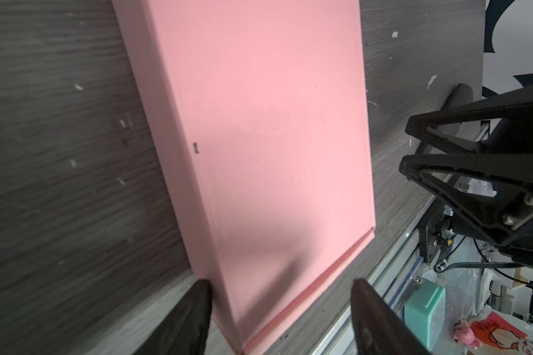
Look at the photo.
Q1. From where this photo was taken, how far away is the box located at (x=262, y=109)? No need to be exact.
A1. 9 cm

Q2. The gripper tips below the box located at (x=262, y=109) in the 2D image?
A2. yes

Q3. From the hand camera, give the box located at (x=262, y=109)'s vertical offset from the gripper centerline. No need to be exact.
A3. up 7 cm

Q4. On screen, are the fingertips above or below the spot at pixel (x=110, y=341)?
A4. above

